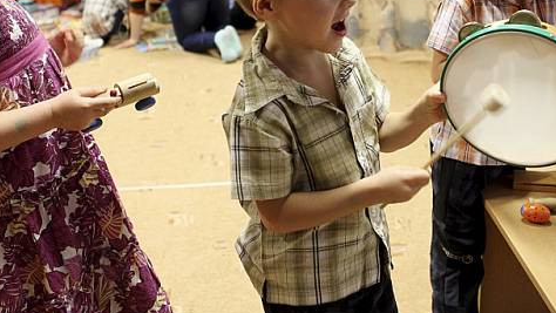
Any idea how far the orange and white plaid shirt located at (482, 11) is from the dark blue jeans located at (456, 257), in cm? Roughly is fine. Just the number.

44

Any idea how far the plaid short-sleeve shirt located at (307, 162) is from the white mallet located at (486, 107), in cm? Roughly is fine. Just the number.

25

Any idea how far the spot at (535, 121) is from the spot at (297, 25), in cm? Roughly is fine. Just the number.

38

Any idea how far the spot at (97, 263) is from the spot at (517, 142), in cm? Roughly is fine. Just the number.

70

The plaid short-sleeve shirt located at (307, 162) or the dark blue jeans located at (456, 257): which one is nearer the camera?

plaid short-sleeve shirt

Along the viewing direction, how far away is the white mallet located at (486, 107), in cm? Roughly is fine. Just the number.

130

